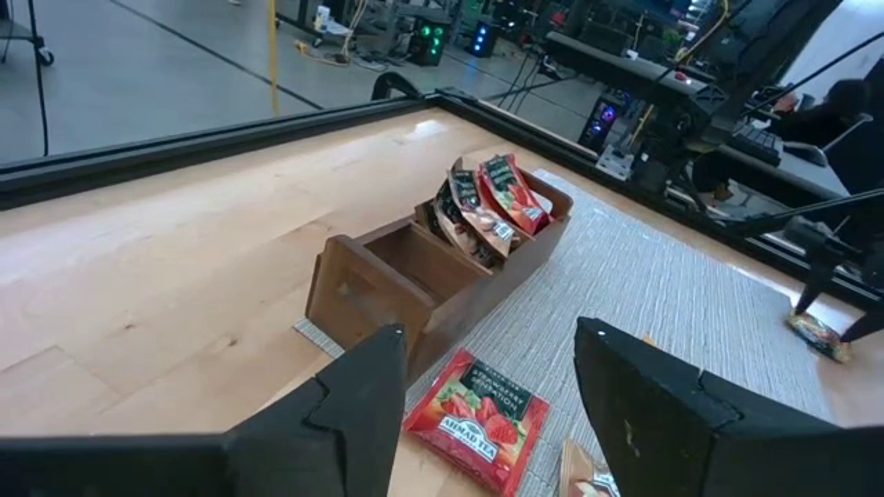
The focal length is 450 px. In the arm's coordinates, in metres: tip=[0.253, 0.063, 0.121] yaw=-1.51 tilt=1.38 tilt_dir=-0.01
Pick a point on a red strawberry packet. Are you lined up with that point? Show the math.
Red strawberry packet: pixel (474, 412)
Where the gripper would land if lowered straight down: below the picture
Offset right in the picture: about 0.050 m
Offset up in the picture: about 0.085 m
Picture right, in the arm's axes = (cos(yaw), sin(yaw)) = (cos(-1.51), sin(-1.51)) = (0.061, -0.998)
Picture up, in the arm's axes = (-sin(yaw), cos(yaw)) = (0.998, 0.061)
Move = offset right * picture right + offset up * picture up = 0.050 * (0.061, -0.998) + 0.085 * (0.998, 0.061) = (0.088, -0.045) m
Goal = tip + move = (0.253, 0.063) + (0.088, -0.045) = (0.341, 0.018) m
Length of the move = sqrt(0.088^2 + (-0.045)^2) = 0.099 m
Lined up (within 0.02 m)? 0.099 >= 0.02, so no
